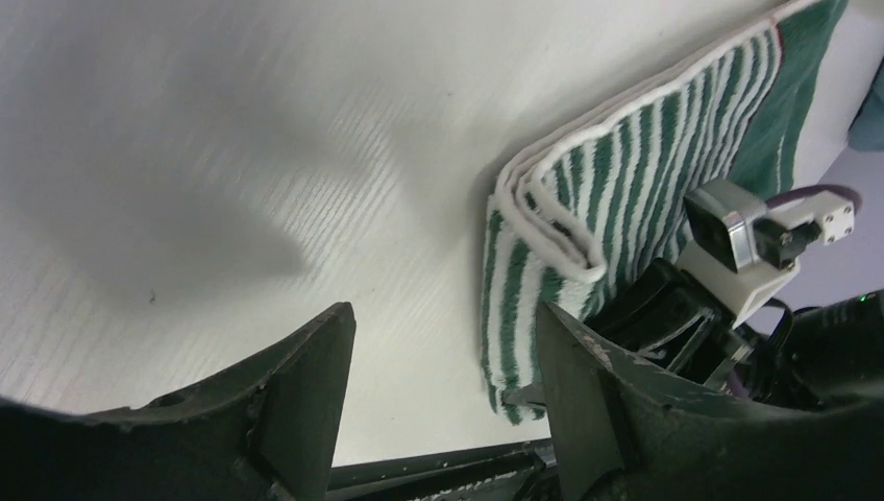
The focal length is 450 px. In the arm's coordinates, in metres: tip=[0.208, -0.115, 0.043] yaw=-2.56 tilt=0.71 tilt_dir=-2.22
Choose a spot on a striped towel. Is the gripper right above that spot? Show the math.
Striped towel: at (710, 122)
Going straight down, the gripper lands at: (383, 255)
Error right in the picture ≈ 0.204 m
Error up in the picture ≈ 0.007 m
Picture right, in the arm's axes = (cos(yaw), sin(yaw)) = (cos(-2.56), sin(-2.56)) = (-0.836, -0.549)
Picture up, in the arm's axes = (-sin(yaw), cos(yaw)) = (0.549, -0.836)
Move = error right · picture right + error up · picture up = 0.204 · (-0.836, -0.549) + 0.007 · (0.549, -0.836) = (-0.167, -0.118) m
New position = tip + move = (0.208, -0.115) + (-0.167, -0.118) = (0.041, -0.233) m
Distance to move = √((-0.167)² + (-0.118)²) = 0.204 m
Lined up (within 0.02 m)? 0.204 ≥ 0.02, so no
